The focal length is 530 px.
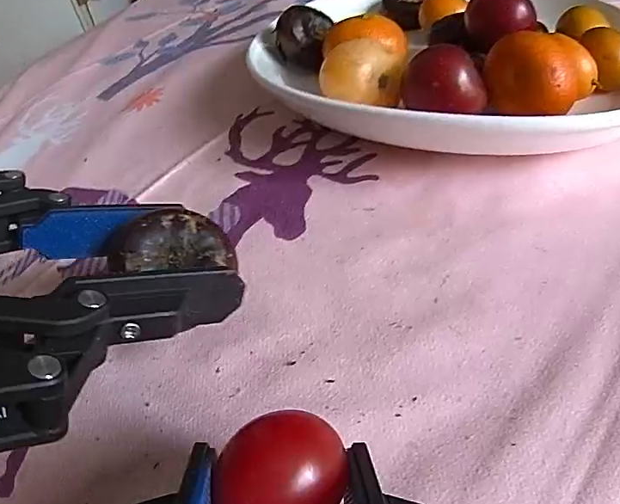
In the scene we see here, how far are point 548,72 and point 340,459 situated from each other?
0.19 metres

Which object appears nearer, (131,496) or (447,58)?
(131,496)

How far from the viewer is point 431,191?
0.23 meters

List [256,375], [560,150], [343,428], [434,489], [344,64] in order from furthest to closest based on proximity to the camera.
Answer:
[344,64]
[560,150]
[256,375]
[343,428]
[434,489]

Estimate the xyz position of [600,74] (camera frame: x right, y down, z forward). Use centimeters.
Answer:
(15.7, -10.1, 24.7)

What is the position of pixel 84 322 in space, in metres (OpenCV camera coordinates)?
(-0.052, 0.015, 0.114)

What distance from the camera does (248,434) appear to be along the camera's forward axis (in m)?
0.11

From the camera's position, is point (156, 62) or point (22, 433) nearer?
point (22, 433)

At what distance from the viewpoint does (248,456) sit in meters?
0.10

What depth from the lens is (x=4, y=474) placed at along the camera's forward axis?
5.89 inches

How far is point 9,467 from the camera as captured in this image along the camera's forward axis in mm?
151

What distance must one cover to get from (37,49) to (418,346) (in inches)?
59.14

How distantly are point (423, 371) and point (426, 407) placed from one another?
0.52 inches

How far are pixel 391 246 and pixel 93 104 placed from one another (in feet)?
0.98

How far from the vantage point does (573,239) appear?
0.621ft

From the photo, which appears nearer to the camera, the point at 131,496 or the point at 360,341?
the point at 131,496

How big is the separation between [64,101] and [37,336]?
364mm

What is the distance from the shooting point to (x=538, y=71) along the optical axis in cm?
21.0

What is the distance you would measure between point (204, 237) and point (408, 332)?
0.239 feet

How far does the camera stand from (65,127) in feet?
1.20

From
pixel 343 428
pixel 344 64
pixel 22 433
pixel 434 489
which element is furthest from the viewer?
pixel 344 64

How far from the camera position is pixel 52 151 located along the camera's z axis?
342 millimetres

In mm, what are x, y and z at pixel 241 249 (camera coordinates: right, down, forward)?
(-28, -1, 217)
